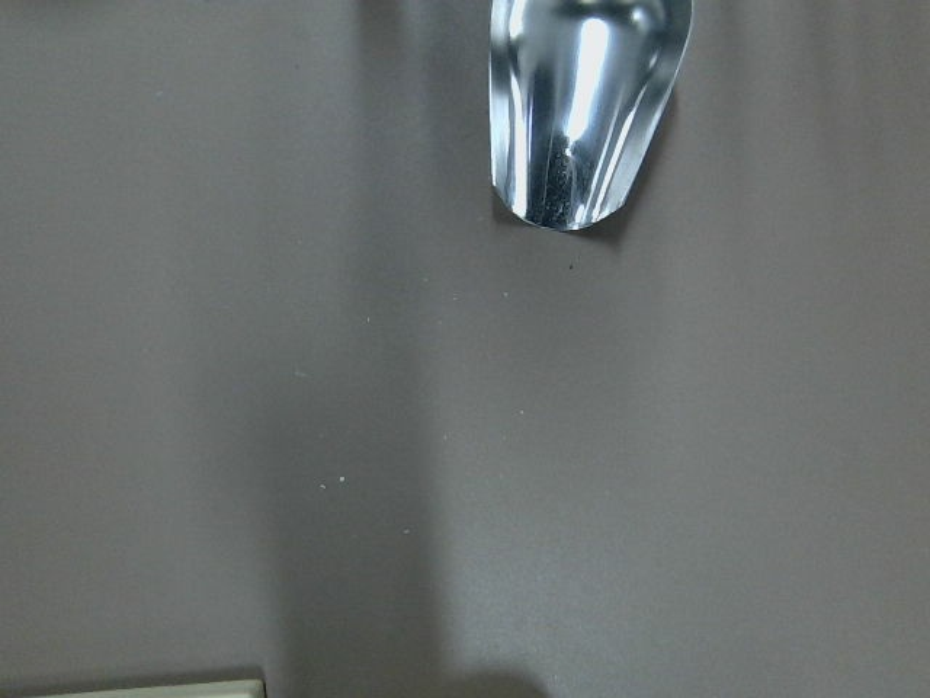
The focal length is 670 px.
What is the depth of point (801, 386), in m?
0.353
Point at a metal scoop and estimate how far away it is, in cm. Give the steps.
Location: (583, 69)
Edges: (490, 115), (660, 115)
Span in pixels = 660 − 490 = 170 px
Real span ≈ 8.7 cm
Depth = focal length × real span ÷ span in pixels = 670 × 8.7 ÷ 170 = 34.3 cm
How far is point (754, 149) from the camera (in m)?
0.357
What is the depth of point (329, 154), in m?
0.368
